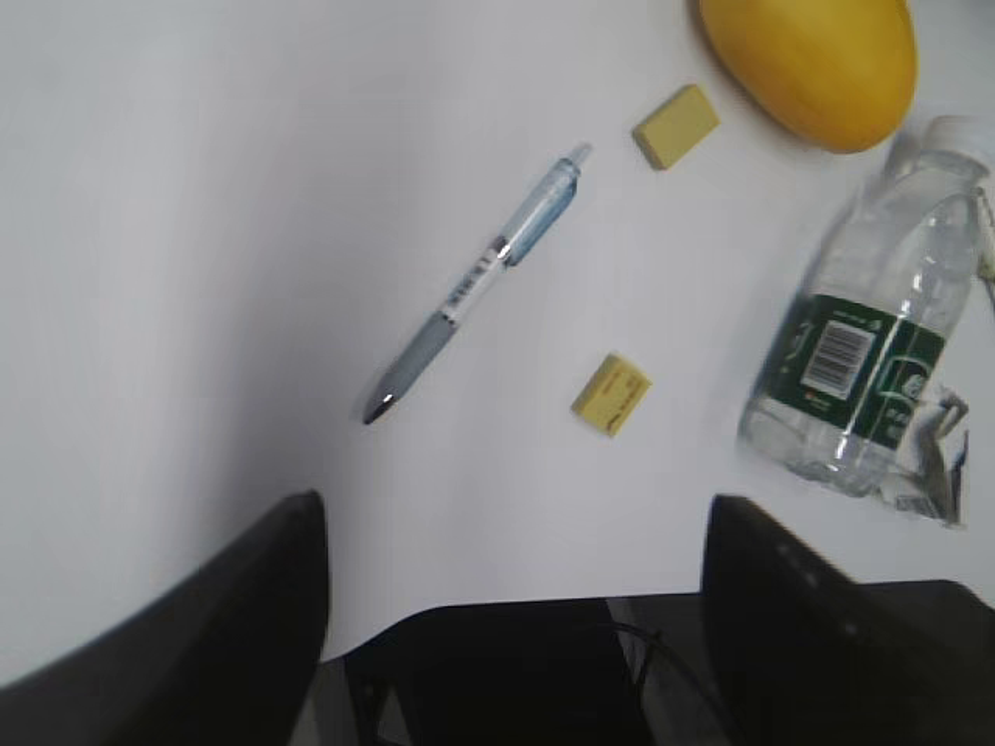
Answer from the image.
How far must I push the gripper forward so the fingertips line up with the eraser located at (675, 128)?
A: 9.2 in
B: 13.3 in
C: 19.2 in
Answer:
A
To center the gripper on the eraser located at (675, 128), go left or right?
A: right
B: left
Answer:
A
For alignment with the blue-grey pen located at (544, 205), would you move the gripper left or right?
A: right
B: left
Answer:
A
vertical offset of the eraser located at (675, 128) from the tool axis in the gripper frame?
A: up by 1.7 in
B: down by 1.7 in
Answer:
A
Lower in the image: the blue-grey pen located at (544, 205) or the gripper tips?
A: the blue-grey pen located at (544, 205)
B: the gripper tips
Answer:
B
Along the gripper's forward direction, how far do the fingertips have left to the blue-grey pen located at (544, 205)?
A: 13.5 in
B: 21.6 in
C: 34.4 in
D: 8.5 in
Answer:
D
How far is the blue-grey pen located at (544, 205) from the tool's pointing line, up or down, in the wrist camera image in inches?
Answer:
up by 0.5 in
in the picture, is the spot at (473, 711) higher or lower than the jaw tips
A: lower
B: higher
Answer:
A
